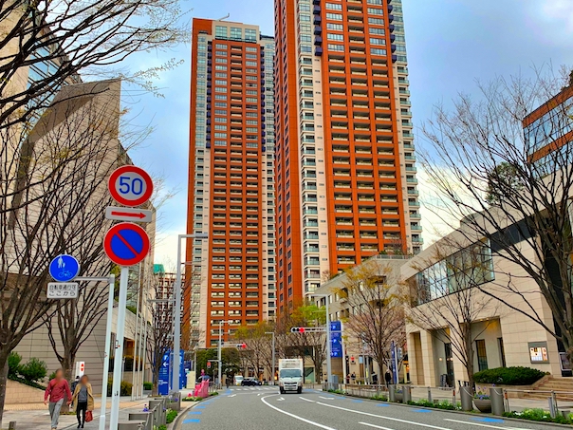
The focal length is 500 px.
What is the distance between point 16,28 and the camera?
5324 mm

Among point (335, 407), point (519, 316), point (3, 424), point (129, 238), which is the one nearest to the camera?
point (129, 238)

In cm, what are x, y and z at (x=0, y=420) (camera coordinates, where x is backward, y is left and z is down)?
(-1161, 662, 476)

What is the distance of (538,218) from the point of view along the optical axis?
16.2 meters

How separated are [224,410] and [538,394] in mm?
14535

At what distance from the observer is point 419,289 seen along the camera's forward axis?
114 feet

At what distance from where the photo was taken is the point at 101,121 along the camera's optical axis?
11.9 metres

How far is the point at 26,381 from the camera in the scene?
94.0 ft

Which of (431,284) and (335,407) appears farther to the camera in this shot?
(431,284)

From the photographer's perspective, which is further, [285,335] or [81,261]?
[285,335]

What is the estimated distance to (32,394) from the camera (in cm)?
2860

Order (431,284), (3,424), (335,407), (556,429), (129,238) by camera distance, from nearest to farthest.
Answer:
(129,238)
(556,429)
(3,424)
(335,407)
(431,284)

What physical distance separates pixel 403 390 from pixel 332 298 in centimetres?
4449

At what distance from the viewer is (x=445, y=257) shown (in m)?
27.2

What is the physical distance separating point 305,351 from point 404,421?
2033 inches

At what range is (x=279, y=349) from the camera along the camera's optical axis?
233 feet

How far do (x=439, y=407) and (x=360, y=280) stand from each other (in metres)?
24.5

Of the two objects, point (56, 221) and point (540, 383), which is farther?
point (540, 383)

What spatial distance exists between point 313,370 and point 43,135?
2751 inches

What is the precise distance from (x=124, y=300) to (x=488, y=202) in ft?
53.7

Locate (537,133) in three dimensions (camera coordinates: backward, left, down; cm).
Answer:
(-1644, -825, -268)

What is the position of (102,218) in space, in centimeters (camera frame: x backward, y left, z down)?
(-1556, 569, 12)

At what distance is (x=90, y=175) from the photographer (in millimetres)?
14898
